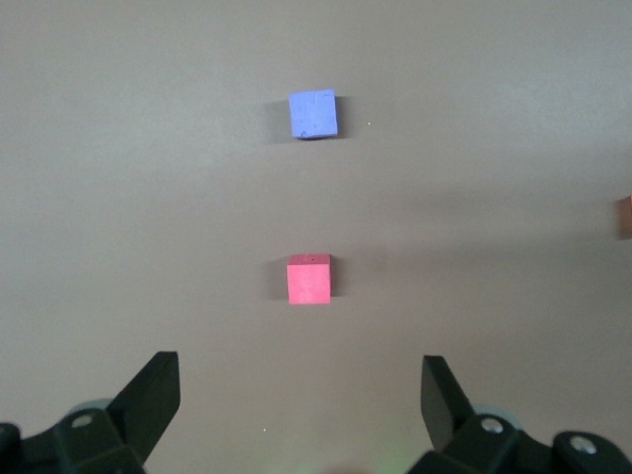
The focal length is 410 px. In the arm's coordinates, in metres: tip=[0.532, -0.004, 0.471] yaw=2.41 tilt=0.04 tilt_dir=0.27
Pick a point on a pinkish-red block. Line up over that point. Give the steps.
Pinkish-red block: at (308, 268)
Spot straight below the gripper: (326, 226)
Gap right in the image ≈ -0.027 m
Gap up in the image ≈ -0.054 m
Image right, in the arm's axes = (cos(yaw), sin(yaw)) = (cos(2.41), sin(2.41)) = (-0.744, 0.668)
Image up, in the arm's axes = (-sin(yaw), cos(yaw)) = (-0.668, -0.744)
Move = gap right · image right + gap up · image up = -0.027 · (-0.744, 0.668) + (-0.054) · (-0.668, -0.744) = (0.056, 0.022) m
New position = tip + move = (0.532, -0.004) + (0.056, 0.022) = (0.588, 0.018) m
Distance to move = √(0.056² + 0.022²) = 0.060 m
Already lined up (within 0.02 m)? 0.060 ≥ 0.02, so no
